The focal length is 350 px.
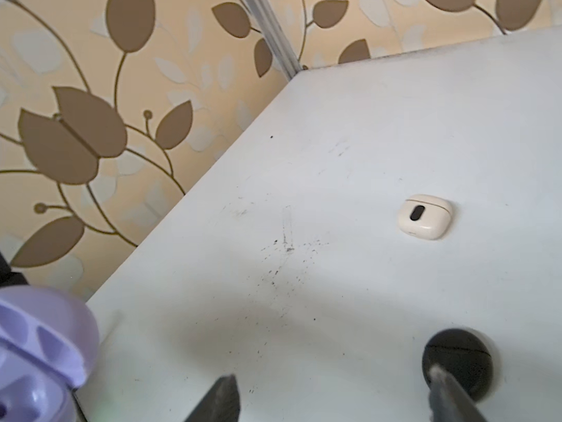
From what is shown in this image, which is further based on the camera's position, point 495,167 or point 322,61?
point 322,61

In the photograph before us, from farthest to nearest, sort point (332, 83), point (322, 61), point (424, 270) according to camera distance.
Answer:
point (322, 61) → point (332, 83) → point (424, 270)

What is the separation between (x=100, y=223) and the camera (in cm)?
70.3

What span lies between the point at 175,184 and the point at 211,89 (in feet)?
0.697

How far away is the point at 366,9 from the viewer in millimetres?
660

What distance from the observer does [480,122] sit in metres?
0.401

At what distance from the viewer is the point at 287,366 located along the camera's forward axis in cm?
33.8

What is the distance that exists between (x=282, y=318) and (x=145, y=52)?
0.573 metres

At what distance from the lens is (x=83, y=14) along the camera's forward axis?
0.636 m

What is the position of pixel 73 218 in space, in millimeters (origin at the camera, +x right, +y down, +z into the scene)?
(-354, 10, 675)

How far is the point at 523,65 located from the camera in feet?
1.404

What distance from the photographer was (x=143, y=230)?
75.2 cm

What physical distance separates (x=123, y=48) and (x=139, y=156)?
185mm

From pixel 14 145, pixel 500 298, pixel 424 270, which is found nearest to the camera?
pixel 500 298

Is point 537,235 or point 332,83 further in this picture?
point 332,83

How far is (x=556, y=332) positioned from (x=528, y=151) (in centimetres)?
19.3

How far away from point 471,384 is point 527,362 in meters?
0.047

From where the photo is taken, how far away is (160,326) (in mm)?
486

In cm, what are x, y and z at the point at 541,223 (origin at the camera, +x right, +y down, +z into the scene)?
(23.4, 1.0, 28.1)

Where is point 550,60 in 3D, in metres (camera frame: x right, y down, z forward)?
(0.359, -0.188, 0.406)

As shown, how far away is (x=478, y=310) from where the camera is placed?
0.879 feet

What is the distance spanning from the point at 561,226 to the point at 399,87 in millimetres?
359

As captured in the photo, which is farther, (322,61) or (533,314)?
(322,61)
